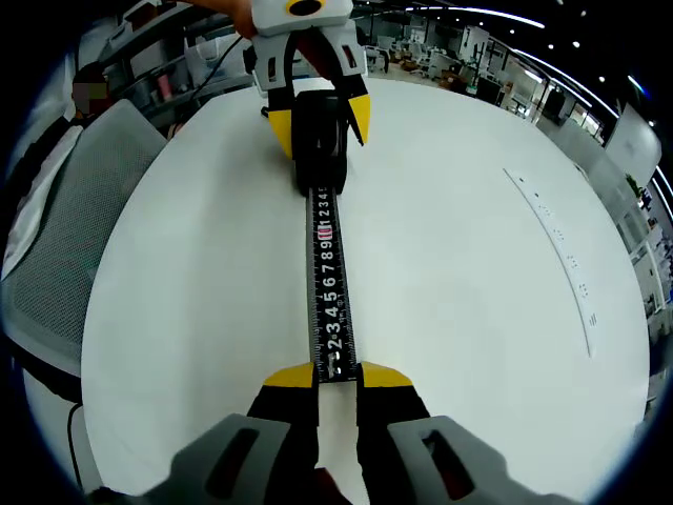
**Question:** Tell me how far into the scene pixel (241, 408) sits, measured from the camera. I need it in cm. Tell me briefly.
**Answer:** Approximately 10.8 centimetres.

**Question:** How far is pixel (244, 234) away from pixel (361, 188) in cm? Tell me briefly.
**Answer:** Around 11.6 centimetres.

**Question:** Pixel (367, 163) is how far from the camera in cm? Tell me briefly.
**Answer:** Somewhere near 23.0 centimetres.

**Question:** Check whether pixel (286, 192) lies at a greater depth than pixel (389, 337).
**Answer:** Yes.

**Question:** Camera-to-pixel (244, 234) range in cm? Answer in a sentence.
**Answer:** It's roughly 17.6 centimetres from the lens.

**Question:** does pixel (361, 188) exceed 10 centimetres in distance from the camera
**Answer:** Yes.

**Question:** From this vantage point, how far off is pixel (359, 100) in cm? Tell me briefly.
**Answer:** 16.0 centimetres.

